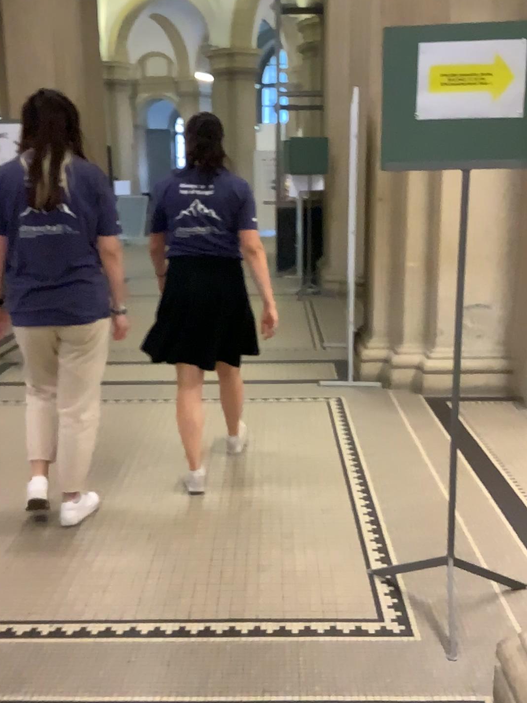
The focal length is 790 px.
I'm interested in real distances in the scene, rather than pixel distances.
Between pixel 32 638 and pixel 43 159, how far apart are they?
1685 mm

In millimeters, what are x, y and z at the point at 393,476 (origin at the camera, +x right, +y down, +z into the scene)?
(609, 586, 3720)

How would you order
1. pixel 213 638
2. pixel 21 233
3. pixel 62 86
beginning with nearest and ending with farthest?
pixel 213 638
pixel 21 233
pixel 62 86

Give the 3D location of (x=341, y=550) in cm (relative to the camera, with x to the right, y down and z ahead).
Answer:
(30, 75, 302)

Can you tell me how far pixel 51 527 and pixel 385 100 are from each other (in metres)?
2.12

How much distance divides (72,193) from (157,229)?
22.4 inches

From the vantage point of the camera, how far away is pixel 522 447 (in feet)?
13.7

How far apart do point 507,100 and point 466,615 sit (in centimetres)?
157

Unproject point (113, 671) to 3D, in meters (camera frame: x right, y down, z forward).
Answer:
(-0.43, 0.92, 2.29)

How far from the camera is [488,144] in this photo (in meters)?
2.28

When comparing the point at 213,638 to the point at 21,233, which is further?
the point at 21,233

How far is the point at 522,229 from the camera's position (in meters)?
4.77

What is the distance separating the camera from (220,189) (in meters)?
3.43

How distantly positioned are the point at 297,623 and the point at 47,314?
1463 millimetres

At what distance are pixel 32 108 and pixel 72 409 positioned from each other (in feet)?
3.97

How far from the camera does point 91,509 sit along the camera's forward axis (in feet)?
11.2

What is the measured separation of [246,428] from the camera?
4.48 m

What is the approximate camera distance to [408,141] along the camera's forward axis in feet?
7.61

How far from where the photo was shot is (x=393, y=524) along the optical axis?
10.6ft

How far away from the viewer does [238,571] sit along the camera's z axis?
285cm

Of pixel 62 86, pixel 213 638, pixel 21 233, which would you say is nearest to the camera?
pixel 213 638

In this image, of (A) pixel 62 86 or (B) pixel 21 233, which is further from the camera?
(A) pixel 62 86
